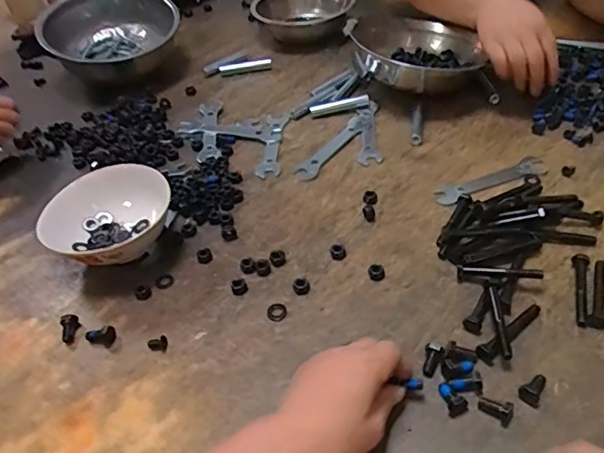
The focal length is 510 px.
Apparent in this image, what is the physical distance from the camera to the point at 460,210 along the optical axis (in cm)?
58.3

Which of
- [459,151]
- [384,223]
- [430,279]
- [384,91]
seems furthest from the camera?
[384,91]

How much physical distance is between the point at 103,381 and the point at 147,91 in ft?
1.79

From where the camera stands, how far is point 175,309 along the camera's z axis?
52.7cm

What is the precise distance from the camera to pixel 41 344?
1.667 ft

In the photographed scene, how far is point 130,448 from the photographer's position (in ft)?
1.39

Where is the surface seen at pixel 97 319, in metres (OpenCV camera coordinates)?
(-0.209, 0.095, 0.530)

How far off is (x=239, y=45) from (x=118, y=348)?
2.349ft

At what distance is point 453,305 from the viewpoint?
0.49m

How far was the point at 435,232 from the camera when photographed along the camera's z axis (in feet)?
1.86

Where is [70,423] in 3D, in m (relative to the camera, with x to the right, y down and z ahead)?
(-0.201, 0.171, 0.448)

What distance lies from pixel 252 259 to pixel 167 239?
0.11m

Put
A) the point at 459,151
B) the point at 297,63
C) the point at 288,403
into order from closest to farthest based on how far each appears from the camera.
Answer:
the point at 288,403 < the point at 459,151 < the point at 297,63

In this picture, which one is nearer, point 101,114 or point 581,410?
point 581,410

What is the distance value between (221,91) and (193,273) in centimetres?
41.7

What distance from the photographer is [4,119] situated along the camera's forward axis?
73.3cm

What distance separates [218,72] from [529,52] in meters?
0.51

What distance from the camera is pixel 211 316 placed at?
1.692 ft

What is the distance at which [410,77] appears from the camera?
752mm

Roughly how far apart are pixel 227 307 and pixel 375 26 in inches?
21.41

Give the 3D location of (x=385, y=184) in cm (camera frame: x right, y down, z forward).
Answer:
(10.5, -5.3, 64.4)

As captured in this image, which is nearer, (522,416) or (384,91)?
(522,416)

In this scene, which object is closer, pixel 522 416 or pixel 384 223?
pixel 522 416
